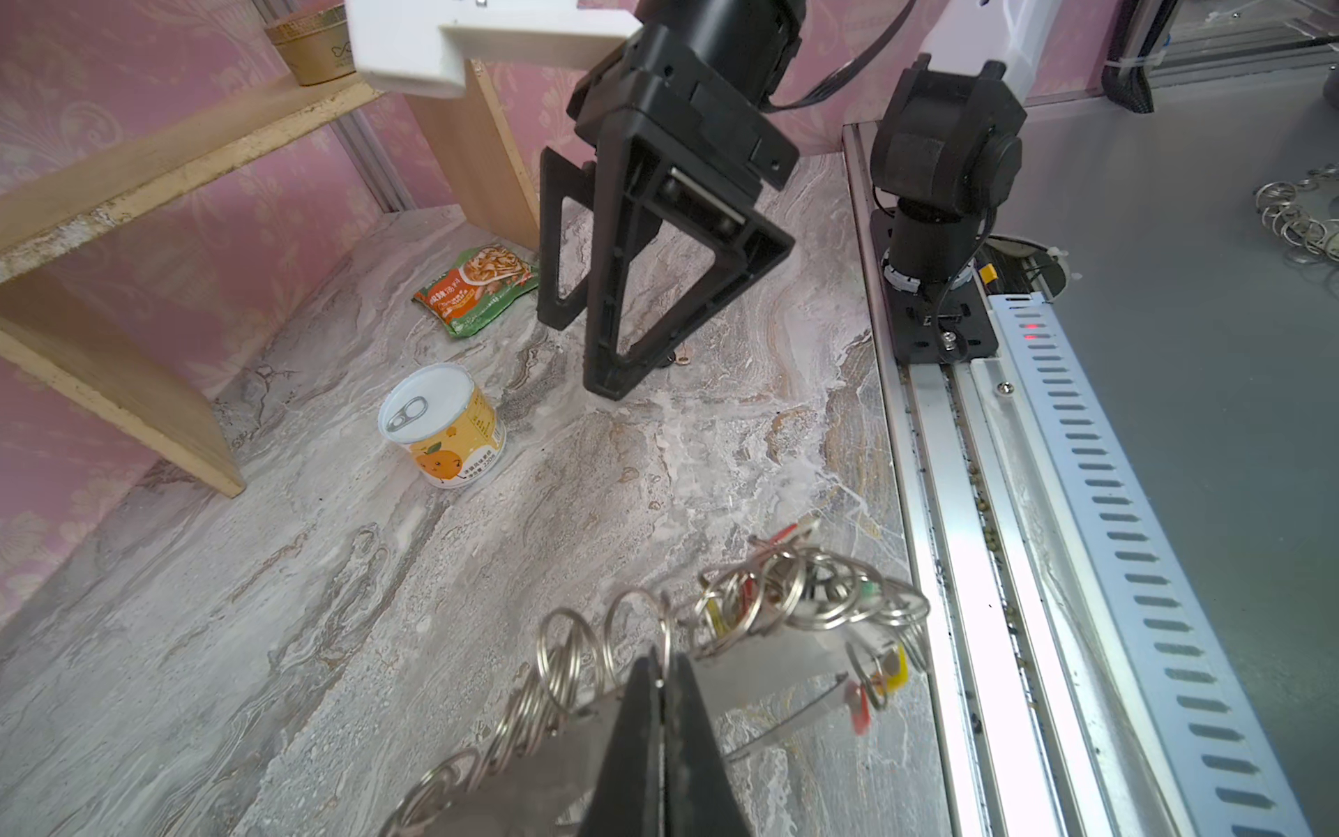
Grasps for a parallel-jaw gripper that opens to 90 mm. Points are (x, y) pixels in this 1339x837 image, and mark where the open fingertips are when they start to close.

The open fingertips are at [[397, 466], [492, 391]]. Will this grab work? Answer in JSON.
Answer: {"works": true}

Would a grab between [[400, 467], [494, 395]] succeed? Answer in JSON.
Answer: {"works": true}

